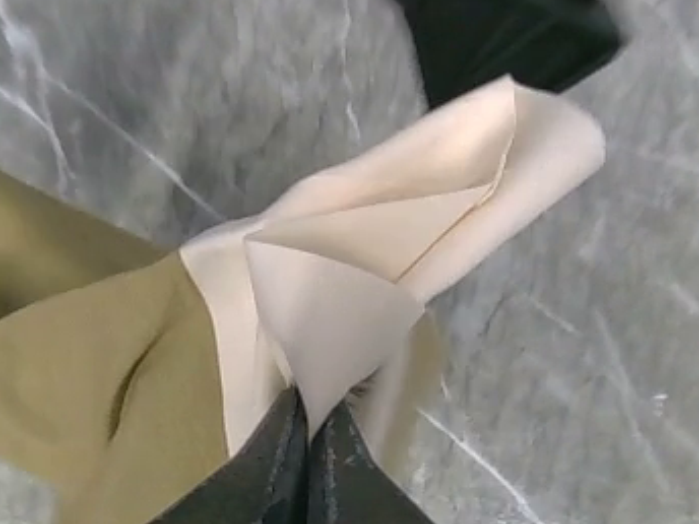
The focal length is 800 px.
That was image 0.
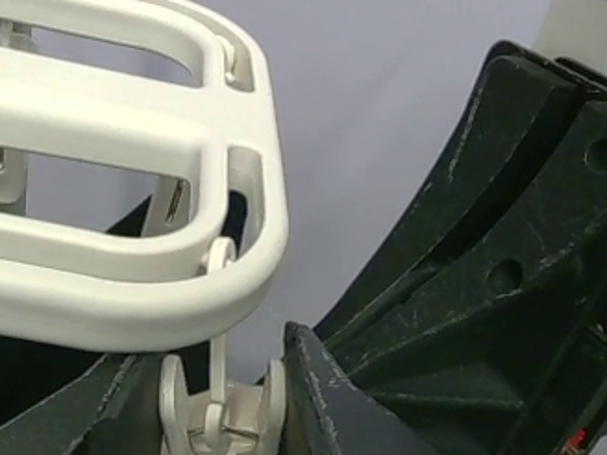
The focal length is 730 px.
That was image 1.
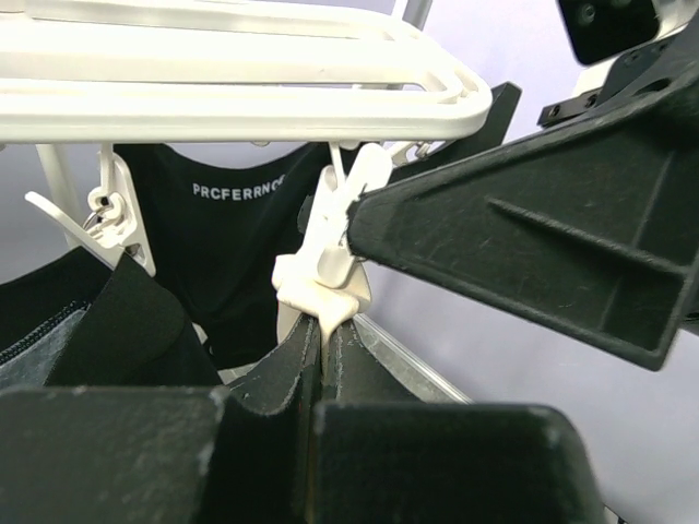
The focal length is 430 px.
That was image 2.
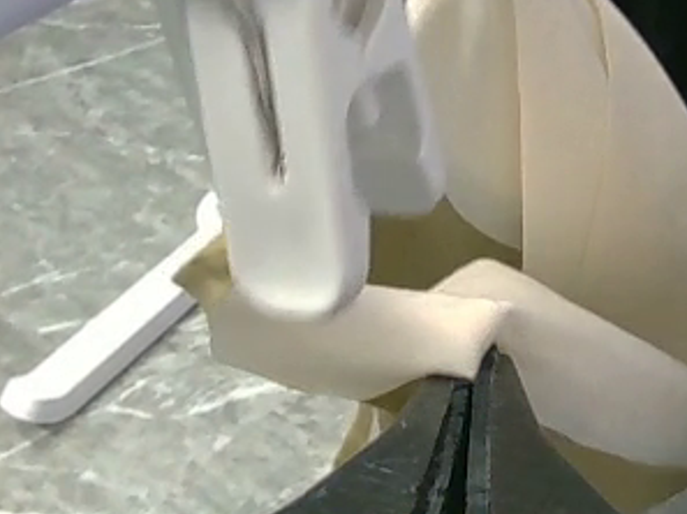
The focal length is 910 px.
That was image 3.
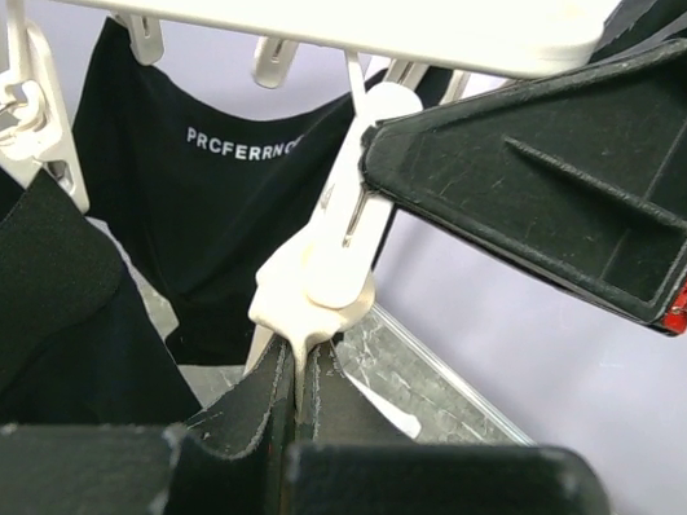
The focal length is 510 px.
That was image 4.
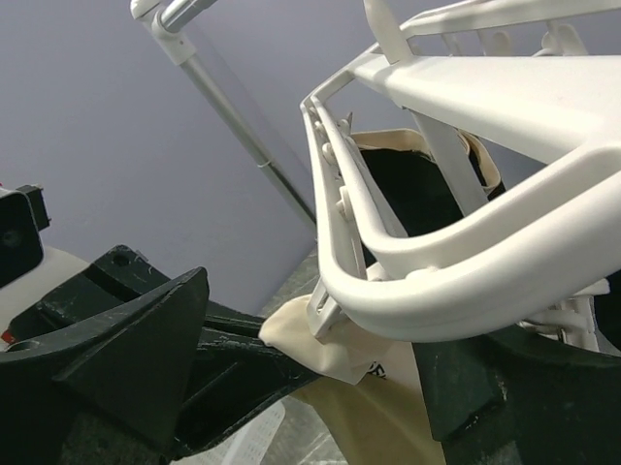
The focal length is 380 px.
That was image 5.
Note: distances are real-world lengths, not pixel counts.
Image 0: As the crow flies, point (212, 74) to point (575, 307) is 21.2 cm.
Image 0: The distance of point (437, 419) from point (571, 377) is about 6.8 cm.
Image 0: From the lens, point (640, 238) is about 38.9 cm away.
